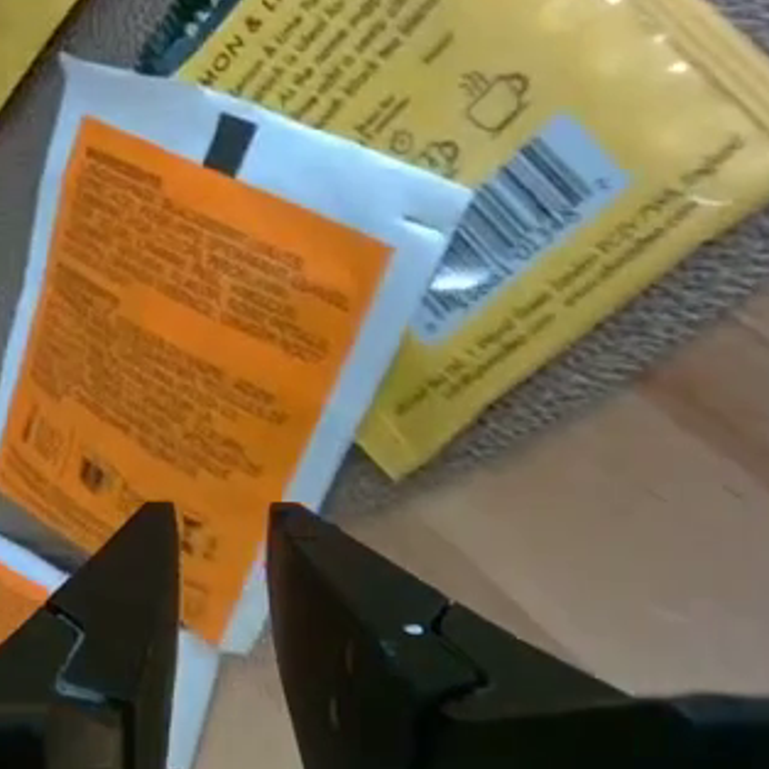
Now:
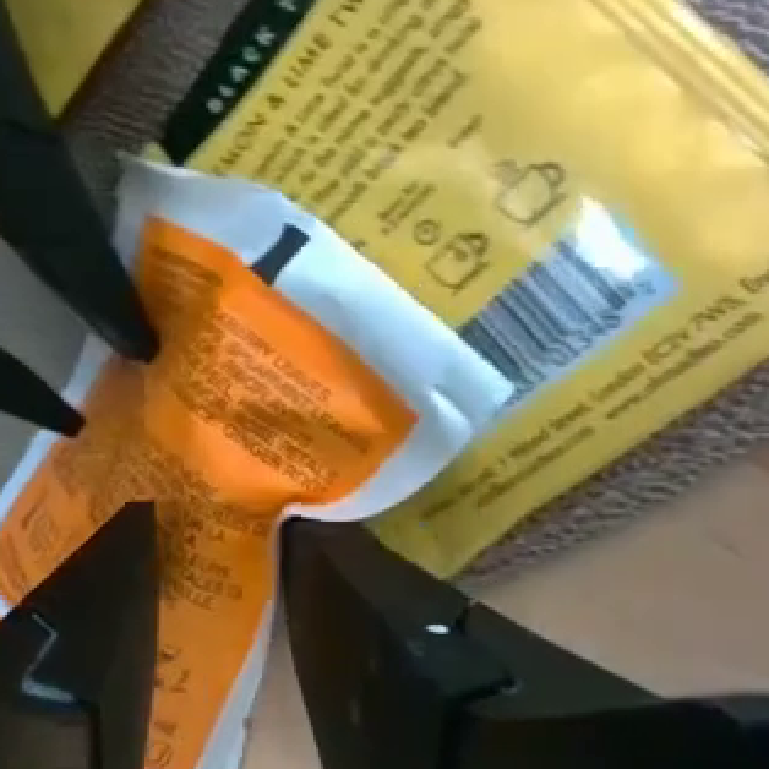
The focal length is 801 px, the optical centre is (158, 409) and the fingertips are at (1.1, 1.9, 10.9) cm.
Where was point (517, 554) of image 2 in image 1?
[486, 441]
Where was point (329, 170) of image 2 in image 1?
[308, 88]
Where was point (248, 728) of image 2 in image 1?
[224, 666]
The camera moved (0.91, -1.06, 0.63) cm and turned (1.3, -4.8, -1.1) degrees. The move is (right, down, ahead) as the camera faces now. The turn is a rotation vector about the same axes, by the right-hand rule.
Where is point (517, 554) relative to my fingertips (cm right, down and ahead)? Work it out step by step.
In image 1: (486, 441)
Lens distortion: small
Corrected for the turn = (486, 441) rotated by (-1.3, 4.8, 1.1) degrees = (567, 468)
Shift in y = 468 - 554 = -86 px
Pixels from centre = 468 - 409 = 59 px
Depth = (focal length * move down - pixels from centre * move ahead) / shift = (801 * (-1.06) - 59 * 0.63) / (-86) = (-849.06 - 37.17) / (-86) = -886.23 / (-86) = 10.3 cm
Right of the camera = (x - centre x) * depth / focal length = (517 - 158) * 10.3 / 801 = 4.6 cm
Down from the camera = (y - centre y) * depth / focal length = (554 - 409) * 10.3 / 801 = 1.9 cm
From the fingertips = (right, down, depth) - fingertips = (4.6, 1.9, 10.3) - (1.1, 1.9, 10.9) = (3.5, 0.0, -0.6) cm
Between the fingers? maybe
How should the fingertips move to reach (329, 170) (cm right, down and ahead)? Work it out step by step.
In image 1: (308, 88)
Lens distortion: small
Corrected for the turn = (308, 88) rotated by (-1.3, 4.8, 1.1) degrees = (383, 106)
Shift in y = 106 - 170 = -64 px
Pixels from centre = 106 - 409 = -303 px
Depth = (focal length * move down - pixels from centre * move ahead) / shift = (801 * (-1.06) - (-303) * 0.63) / (-64) = (-849.06 - (-190.89)) / (-64) = -658.17 / (-64) = 10.3 cm
Right of the camera = (x - centre x) * depth / focal length = (329 - 158) * 10.3 / 801 = 2.2 cm
Down from the camera = (y - centre y) * depth / focal length = (170 - 409) * 10.3 / 801 = -3.1 cm
From the fingertips = (right, down, depth) - fingertips = (2.2, -3.1, 10.3) - (1.1, 1.9, 10.9) = (1.1, -5.0, -0.6) cm
Between the fingers? no
